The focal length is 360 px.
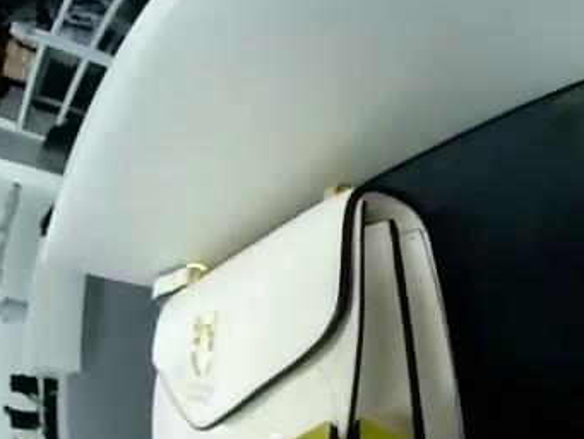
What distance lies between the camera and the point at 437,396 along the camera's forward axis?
4.48 inches

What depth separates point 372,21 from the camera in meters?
0.12

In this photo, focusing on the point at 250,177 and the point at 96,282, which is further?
the point at 96,282

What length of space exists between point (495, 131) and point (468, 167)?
0.02m

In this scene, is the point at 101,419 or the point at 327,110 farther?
the point at 101,419

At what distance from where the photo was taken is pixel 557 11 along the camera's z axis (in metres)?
0.10

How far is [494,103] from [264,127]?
0.369ft

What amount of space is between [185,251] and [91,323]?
560mm

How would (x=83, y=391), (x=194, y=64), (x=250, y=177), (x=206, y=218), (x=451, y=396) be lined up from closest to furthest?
(x=451, y=396), (x=194, y=64), (x=250, y=177), (x=206, y=218), (x=83, y=391)

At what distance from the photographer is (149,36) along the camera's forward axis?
12.4 cm

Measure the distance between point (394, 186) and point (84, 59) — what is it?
9.820 feet

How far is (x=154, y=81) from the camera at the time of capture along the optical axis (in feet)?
0.47

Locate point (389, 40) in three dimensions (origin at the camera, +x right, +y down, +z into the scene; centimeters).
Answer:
(3.6, -7.3, 12.9)

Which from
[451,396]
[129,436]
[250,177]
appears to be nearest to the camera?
[451,396]

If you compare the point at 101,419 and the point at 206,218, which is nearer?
the point at 206,218

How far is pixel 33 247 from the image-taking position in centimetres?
267.9

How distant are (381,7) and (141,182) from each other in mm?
151

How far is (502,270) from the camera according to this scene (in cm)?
13.7

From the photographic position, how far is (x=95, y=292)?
688mm

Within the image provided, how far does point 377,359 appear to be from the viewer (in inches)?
4.77

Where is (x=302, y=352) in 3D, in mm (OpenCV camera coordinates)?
(3, 49, 130)

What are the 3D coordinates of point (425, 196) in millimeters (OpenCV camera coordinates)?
(68, -13, 179)

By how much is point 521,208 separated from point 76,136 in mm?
3369
